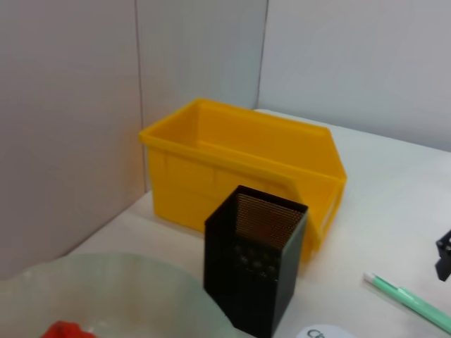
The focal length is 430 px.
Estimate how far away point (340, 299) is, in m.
0.443
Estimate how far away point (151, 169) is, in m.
0.500
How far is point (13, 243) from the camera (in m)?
0.404
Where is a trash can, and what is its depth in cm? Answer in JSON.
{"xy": [239, 162], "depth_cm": 43.6}
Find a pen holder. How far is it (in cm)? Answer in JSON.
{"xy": [254, 275], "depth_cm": 36.2}
